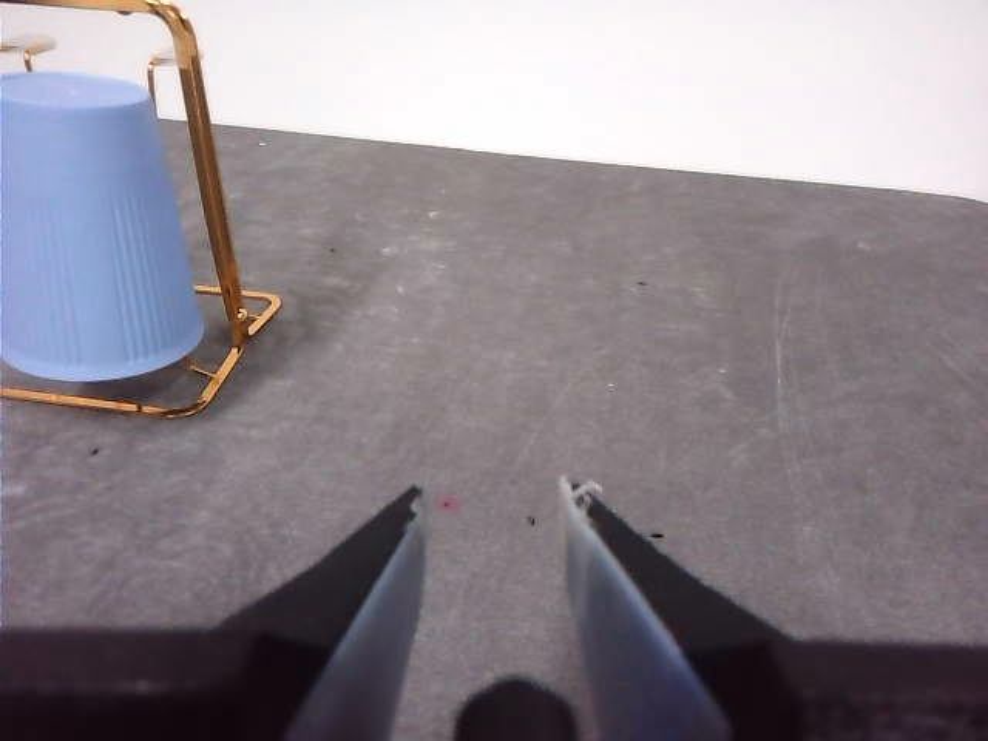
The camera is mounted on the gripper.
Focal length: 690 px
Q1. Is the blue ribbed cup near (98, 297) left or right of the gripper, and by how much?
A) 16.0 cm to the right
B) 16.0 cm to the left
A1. B)

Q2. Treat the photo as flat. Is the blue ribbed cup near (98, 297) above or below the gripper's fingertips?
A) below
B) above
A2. B)

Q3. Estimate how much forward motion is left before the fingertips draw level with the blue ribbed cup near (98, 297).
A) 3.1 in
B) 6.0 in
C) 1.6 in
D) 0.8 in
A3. B)

